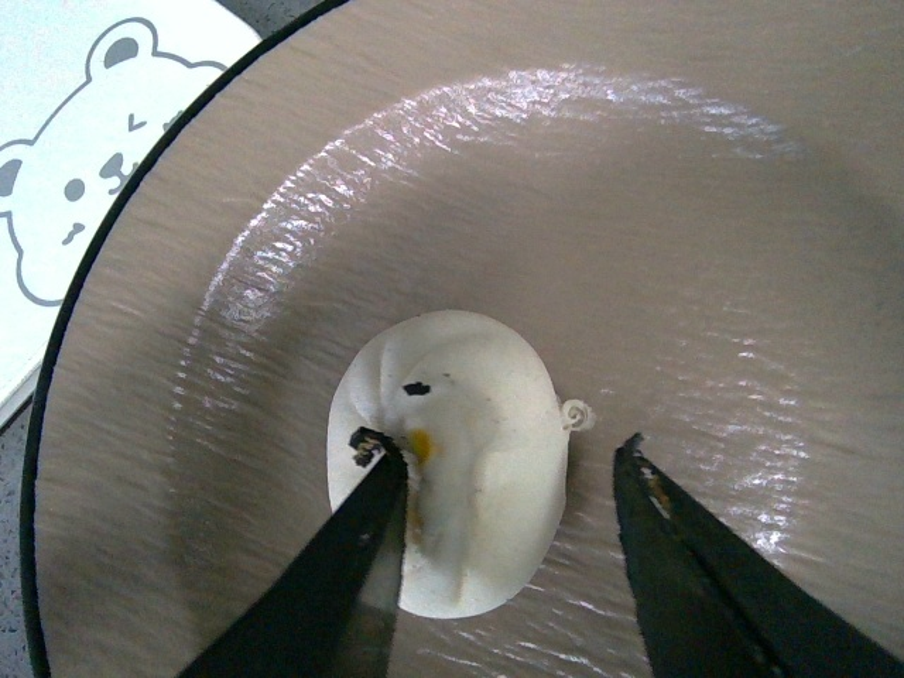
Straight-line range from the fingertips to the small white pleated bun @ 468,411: 0.015m.
